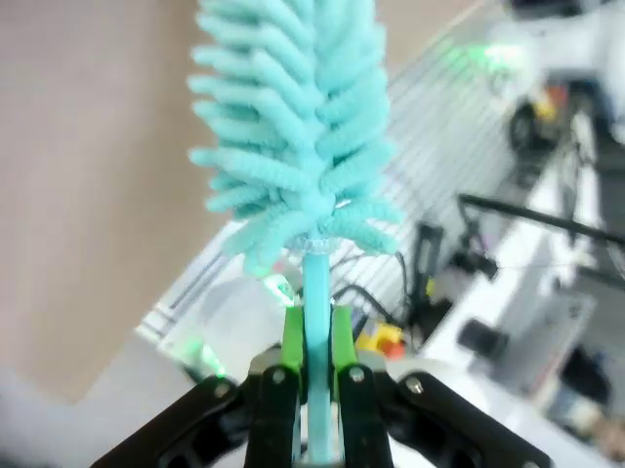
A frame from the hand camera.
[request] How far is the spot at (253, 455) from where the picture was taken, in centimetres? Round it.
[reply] 8 centimetres
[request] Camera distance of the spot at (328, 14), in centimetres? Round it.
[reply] 10 centimetres
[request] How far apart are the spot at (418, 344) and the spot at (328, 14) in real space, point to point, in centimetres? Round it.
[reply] 74 centimetres
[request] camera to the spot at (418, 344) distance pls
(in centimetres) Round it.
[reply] 73 centimetres
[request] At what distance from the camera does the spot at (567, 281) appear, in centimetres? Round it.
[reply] 106 centimetres
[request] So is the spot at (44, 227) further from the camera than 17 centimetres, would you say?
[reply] yep
